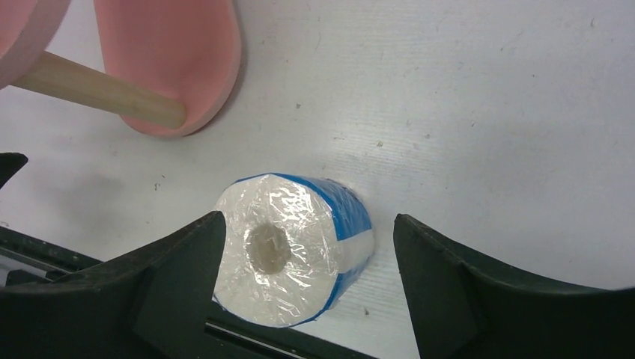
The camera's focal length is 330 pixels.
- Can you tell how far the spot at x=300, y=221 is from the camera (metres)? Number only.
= 0.214
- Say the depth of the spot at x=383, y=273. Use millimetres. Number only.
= 297
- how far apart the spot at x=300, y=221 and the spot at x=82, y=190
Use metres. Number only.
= 0.371
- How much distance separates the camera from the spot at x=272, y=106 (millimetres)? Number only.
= 346
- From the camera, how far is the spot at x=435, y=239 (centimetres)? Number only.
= 10.8
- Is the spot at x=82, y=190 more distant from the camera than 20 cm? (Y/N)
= Y
